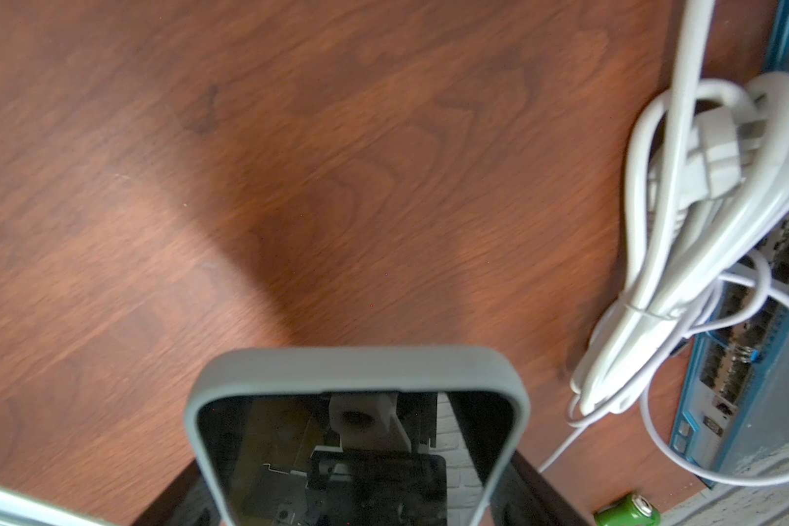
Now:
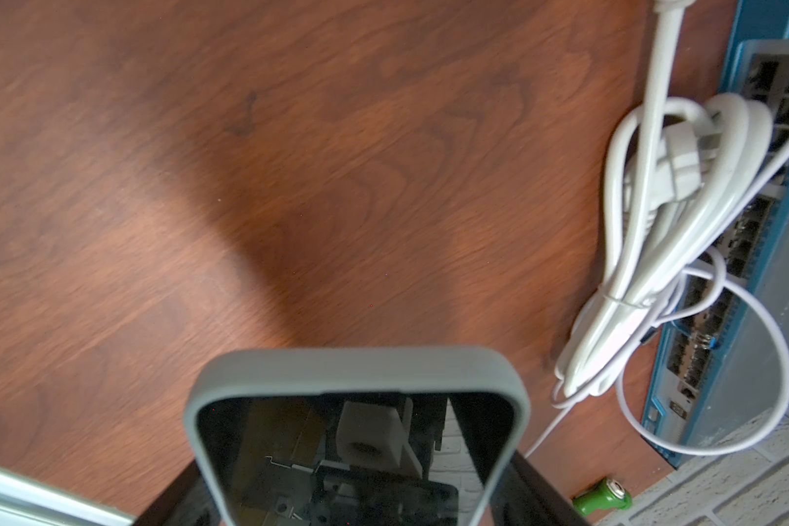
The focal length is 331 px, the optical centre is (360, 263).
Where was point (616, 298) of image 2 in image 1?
[639, 308]
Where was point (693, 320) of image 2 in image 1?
[730, 331]
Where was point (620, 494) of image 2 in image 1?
[647, 512]
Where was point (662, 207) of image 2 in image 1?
[693, 206]
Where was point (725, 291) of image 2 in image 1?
[769, 299]
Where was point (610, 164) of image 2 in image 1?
[631, 157]
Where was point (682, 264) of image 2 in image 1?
[718, 270]
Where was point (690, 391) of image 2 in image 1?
[727, 406]
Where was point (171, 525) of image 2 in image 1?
on the gripper
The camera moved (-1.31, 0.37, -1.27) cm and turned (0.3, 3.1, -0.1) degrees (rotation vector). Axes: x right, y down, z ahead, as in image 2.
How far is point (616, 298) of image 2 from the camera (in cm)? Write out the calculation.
Same point in image 1: (639, 308)
Lens distortion: small
With the camera's turn undone = (639, 308) rotated by (-0.3, -3.1, 0.1) degrees = (610, 308)
Disparity in y = 308 − 298 = 10 px
Pixels from centre = 308 − 263 = 45 px
Depth = (focal length × move down − pixels from centre × move ahead) ÷ disparity = (331 × 0.37 − 45 × (-1.27)) ÷ 10 = (122.47 − (-57.15)) ÷ 10 = 179.62 ÷ 10 = 18.0 cm
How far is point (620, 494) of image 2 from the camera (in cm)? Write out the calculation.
Same point in image 1: (647, 512)
Lens distortion: small, but non-square pixels can throw off triangulation
Estimated depth ≈ 43.0 cm
